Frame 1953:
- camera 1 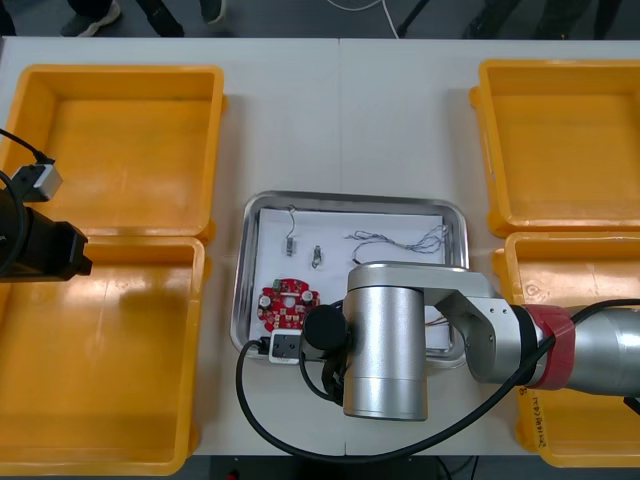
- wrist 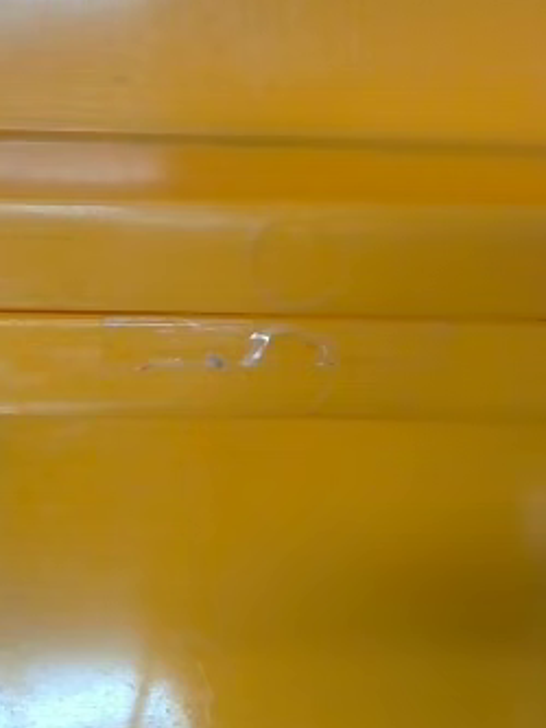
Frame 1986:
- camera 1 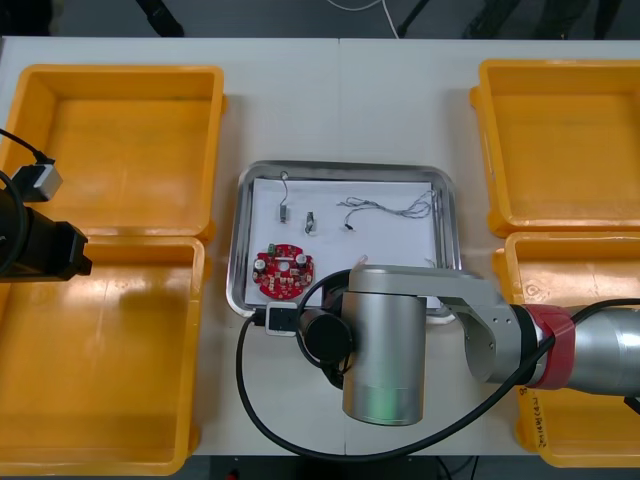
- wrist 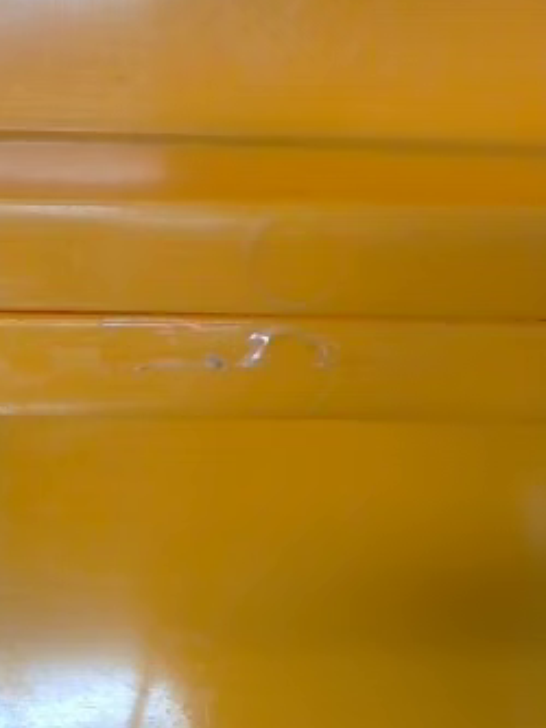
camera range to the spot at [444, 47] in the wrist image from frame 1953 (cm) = 16.7
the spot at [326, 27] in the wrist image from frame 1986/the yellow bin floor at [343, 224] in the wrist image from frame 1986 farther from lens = spot at [326, 27] in the wrist image from frame 1986
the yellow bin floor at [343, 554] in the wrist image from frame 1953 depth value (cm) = 19.6
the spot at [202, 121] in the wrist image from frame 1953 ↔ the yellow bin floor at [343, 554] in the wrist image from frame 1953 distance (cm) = 9.8
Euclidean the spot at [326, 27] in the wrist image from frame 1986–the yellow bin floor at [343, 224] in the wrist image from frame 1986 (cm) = 7.1
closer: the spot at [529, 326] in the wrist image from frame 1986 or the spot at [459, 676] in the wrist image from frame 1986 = spot at [529, 326] in the wrist image from frame 1986
